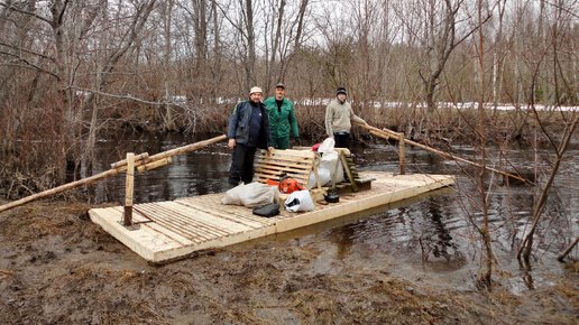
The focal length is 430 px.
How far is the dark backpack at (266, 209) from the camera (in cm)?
637.1
